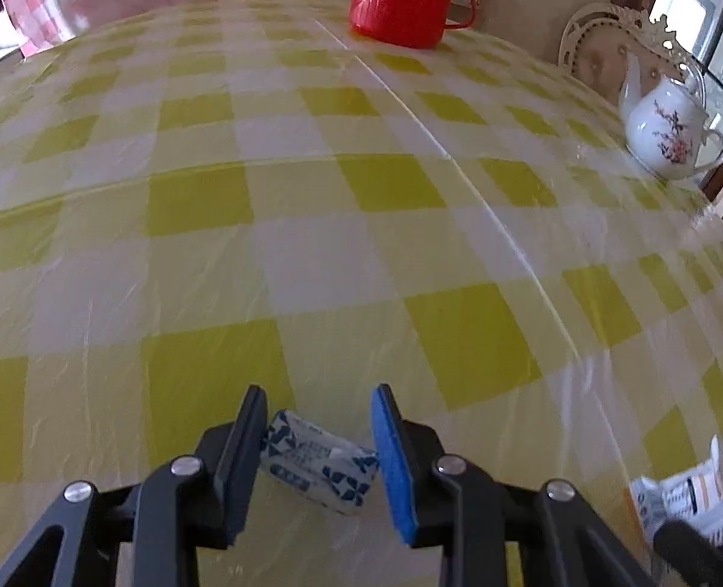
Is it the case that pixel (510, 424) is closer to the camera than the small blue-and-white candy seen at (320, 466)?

no

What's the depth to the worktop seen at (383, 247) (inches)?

7.3 inches

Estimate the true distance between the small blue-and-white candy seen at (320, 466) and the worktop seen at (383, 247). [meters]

0.112 meters

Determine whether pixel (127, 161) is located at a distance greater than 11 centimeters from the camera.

yes

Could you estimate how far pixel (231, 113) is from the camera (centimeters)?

24.1 centimeters

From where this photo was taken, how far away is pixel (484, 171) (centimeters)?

25.5 centimeters

